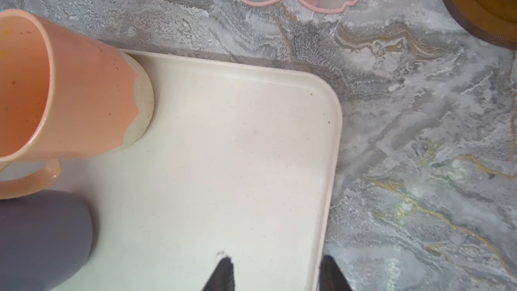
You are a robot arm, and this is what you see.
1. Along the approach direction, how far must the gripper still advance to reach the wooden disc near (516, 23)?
Around 11.3 centimetres.
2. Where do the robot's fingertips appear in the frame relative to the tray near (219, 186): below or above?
Below.
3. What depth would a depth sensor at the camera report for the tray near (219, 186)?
Around 22.2 centimetres.
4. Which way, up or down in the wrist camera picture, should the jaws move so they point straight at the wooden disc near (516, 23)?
Up.
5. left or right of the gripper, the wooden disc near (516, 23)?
Right.
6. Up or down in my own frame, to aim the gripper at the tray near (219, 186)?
Down.
